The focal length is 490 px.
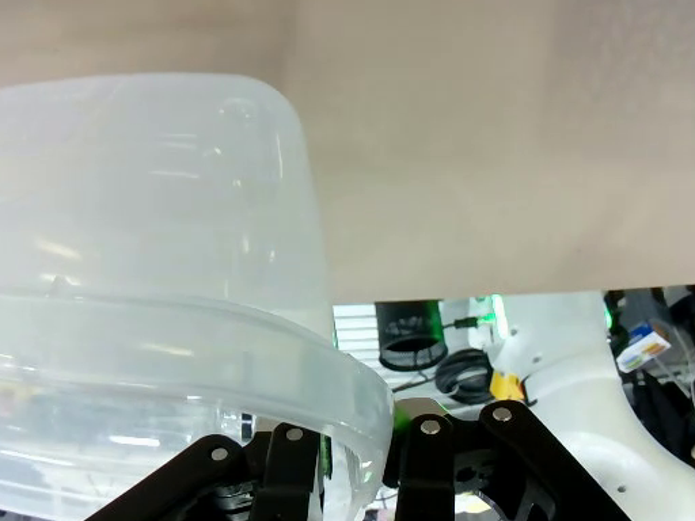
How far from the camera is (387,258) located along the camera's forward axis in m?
0.34

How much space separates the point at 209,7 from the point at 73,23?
0.07m

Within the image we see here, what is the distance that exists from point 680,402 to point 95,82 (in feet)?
7.88

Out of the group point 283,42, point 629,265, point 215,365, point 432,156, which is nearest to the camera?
point 215,365

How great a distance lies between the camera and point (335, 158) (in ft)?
0.88

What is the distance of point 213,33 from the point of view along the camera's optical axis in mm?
205

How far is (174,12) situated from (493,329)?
1.567ft

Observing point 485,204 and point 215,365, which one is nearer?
point 215,365

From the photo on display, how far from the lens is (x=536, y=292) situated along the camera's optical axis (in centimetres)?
38.2

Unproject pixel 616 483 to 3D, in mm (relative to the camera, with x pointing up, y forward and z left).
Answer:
(-207, 381, -254)

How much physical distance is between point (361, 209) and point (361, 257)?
44mm

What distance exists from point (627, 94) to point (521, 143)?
71 millimetres

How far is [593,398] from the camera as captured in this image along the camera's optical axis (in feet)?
1.40

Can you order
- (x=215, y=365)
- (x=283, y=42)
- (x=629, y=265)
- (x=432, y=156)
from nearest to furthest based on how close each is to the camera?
(x=215, y=365), (x=283, y=42), (x=432, y=156), (x=629, y=265)

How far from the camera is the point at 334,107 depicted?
0.24 meters

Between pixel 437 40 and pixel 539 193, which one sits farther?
pixel 539 193

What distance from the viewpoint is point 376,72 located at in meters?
0.23

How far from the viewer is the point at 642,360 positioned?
1.48 meters

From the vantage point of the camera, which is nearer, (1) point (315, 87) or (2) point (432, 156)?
(1) point (315, 87)

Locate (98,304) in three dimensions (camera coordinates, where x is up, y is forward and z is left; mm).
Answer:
(-8, 84, 46)

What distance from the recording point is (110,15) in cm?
19.0

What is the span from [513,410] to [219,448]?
0.07 metres

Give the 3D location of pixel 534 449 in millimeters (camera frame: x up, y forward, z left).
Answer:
(-40, 95, -40)
